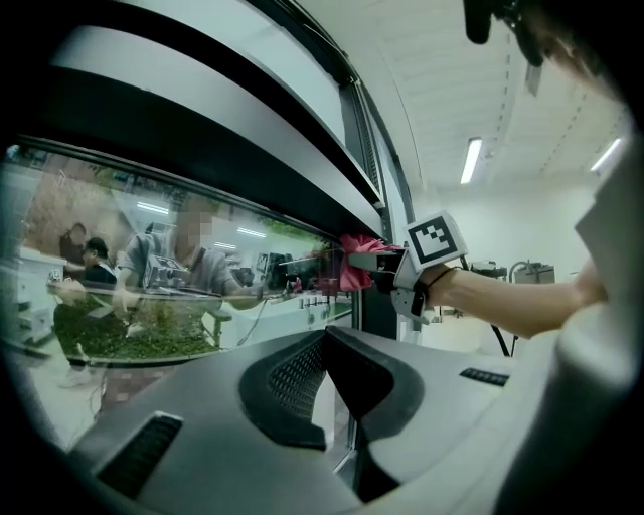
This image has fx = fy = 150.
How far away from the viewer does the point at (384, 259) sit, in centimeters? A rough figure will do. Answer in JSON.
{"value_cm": 23}
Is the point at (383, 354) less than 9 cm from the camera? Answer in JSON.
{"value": true}
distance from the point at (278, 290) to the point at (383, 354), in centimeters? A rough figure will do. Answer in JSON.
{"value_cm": 20}
